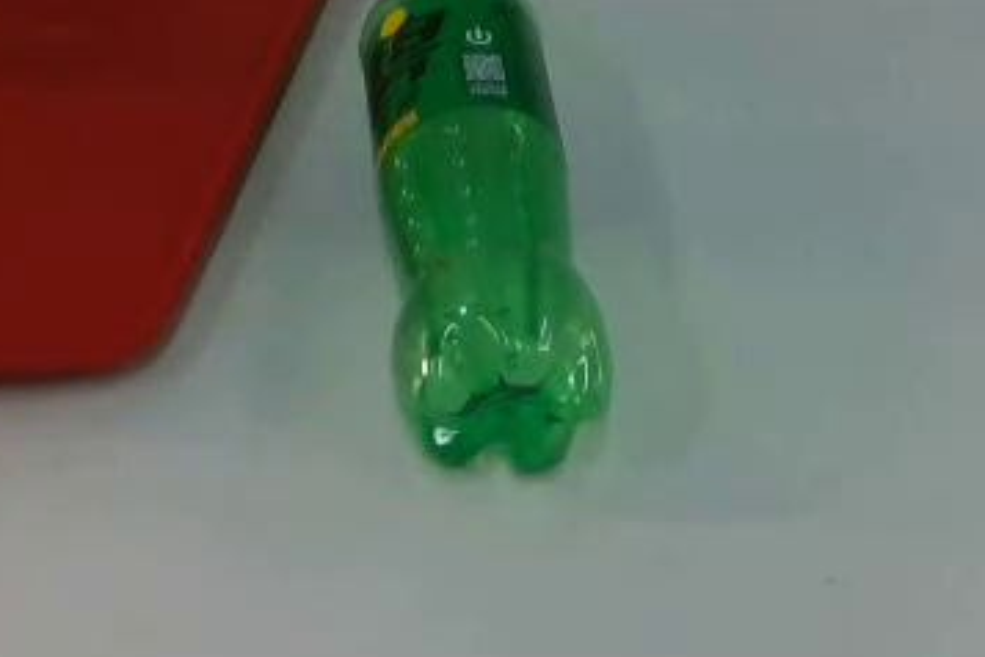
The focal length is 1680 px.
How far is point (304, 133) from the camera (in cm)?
58.4
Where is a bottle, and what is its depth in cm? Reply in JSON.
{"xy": [503, 357], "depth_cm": 45.7}
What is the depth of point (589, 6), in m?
0.627
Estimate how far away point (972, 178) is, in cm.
56.5
